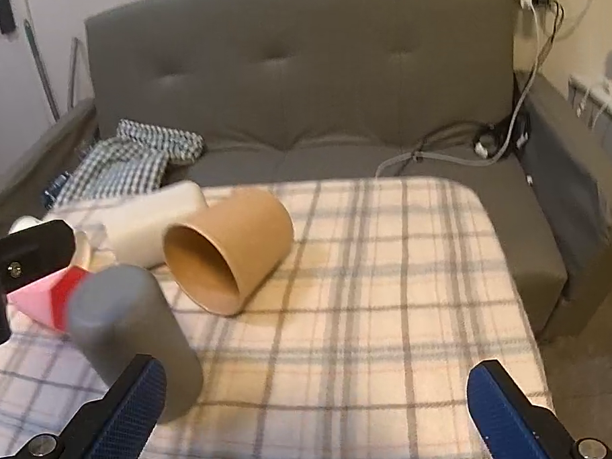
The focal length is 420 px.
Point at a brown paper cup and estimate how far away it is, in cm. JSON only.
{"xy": [226, 248], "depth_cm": 29.8}
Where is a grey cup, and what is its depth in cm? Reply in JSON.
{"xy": [118, 312], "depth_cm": 21.6}
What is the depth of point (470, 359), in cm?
28.3
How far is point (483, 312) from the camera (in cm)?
31.6
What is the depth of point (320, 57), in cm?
91.0
